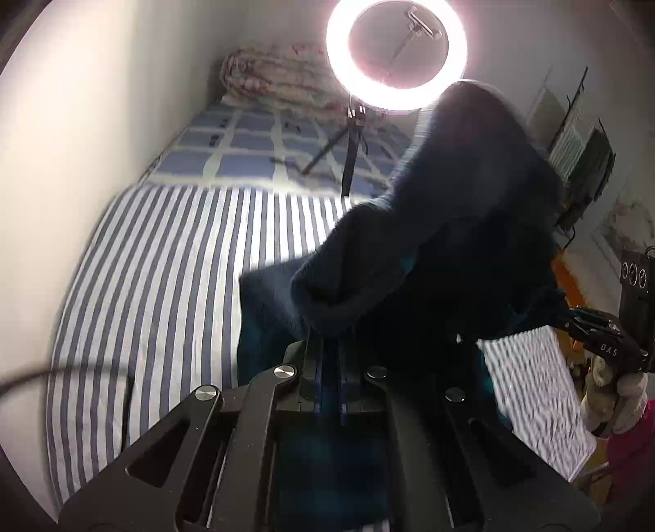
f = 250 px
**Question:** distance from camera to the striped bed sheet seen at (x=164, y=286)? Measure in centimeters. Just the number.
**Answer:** 26.0

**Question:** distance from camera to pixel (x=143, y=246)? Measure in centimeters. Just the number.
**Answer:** 28.5

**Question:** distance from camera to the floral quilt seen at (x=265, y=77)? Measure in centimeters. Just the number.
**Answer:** 77.4

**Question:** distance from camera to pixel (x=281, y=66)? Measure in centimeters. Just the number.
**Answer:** 74.9

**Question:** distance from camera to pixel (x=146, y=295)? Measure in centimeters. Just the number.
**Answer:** 24.1

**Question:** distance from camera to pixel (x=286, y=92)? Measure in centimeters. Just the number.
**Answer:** 82.2

